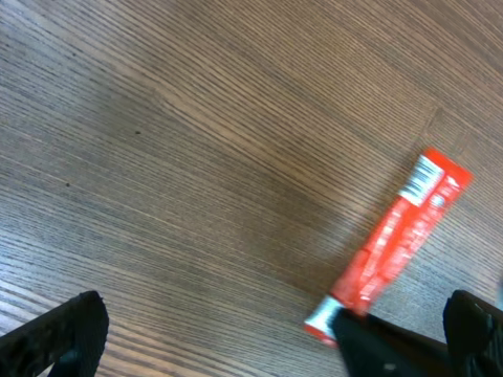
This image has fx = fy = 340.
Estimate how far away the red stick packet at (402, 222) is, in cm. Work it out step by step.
Actual size: about 15.8 cm
Endpoints: (315, 336), (451, 161)
Apparent size = sqrt((451 - 315)^2 + (336 - 161)^2) = 222 px
Depth = focal length * actual size / apparent size = 340 * 15.8 / 222 = 24.2 cm
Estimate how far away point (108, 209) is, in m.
0.189
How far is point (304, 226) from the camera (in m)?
0.224
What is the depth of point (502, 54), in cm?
24.9
